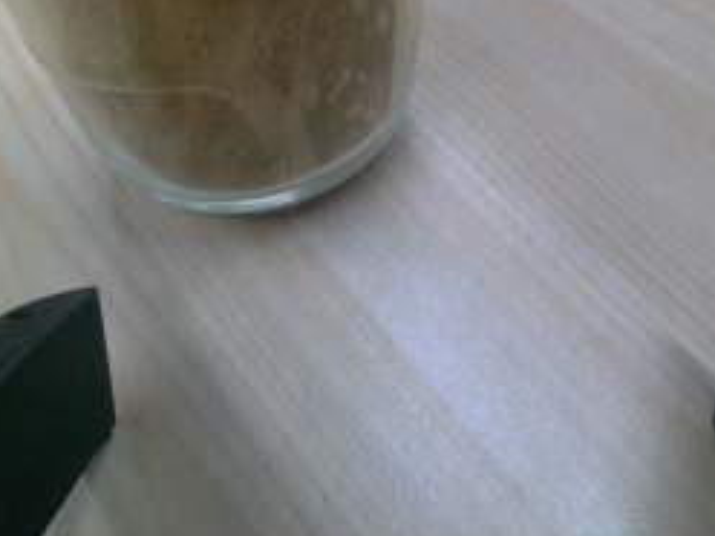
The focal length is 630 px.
Which is the closer of the two, the spot at pixel x=341, y=194 or the spot at pixel x=480, y=384?
=> spot at pixel x=480, y=384
Is it the case that the spot at pixel x=664, y=191 is closer to the camera than the spot at pixel x=229, y=96? Reply YES or NO.
=> NO
What's the distance from my viewpoint to the spot at pixel x=526, y=116 (m)? Number only.
=> 0.164
Distance of the spot at pixel x=583, y=188 from the lens (m)? Number only.
=> 0.153
Find the depth of the spot at pixel x=448, y=56. I need it in m. Number only.
=> 0.174
Calculate the distance from the spot at pixel x=664, y=191 to the spot at pixel x=526, y=116. I need it in m. Number only.
=> 0.039
